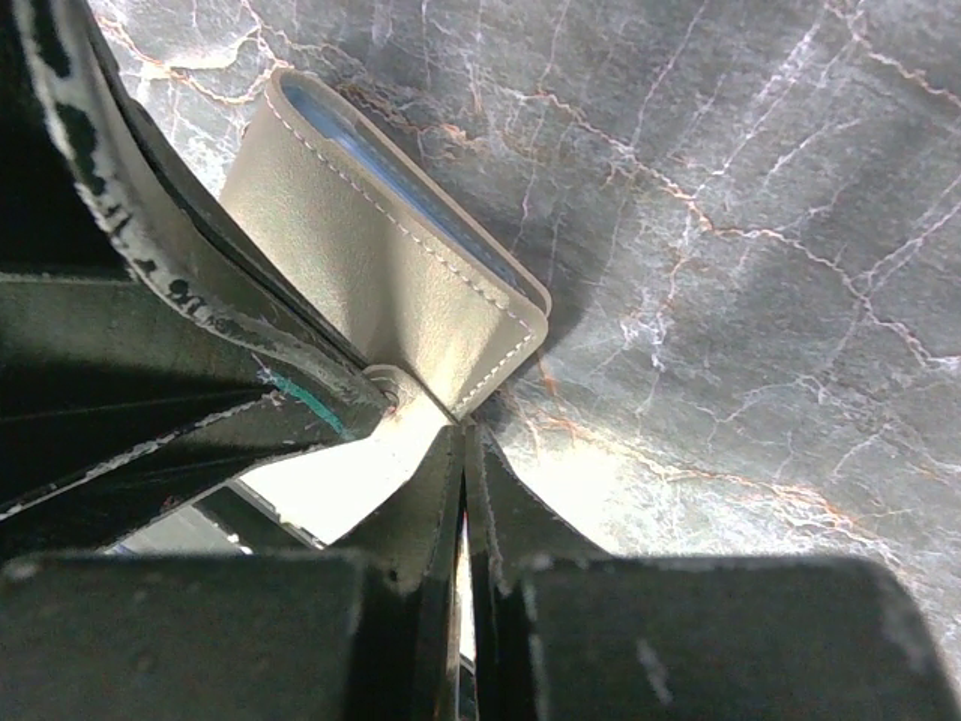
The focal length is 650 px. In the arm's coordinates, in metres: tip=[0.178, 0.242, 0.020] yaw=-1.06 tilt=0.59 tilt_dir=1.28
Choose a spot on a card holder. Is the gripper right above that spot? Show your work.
Card holder: pixel (374, 244)
Spot straight below the gripper: (490, 409)
Error right in the picture ≈ -0.018 m
Error up in the picture ≈ 0.046 m
Picture right, in the arm's axes = (cos(yaw), sin(yaw)) = (cos(-1.06), sin(-1.06)) = (0.489, -0.872)
Picture up, in the arm's axes = (-sin(yaw), cos(yaw)) = (0.872, 0.489)
Move = error right × picture right + error up × picture up = -0.018 × (0.489, -0.872) + 0.046 × (0.872, 0.489) = (0.031, 0.038) m
New position = tip + move = (0.178, 0.242) + (0.031, 0.038) = (0.209, 0.280) m
Length of the move = √(0.031² + 0.038²) = 0.049 m
Lined up (within 0.02 m)? 0.049 ≥ 0.02, so no
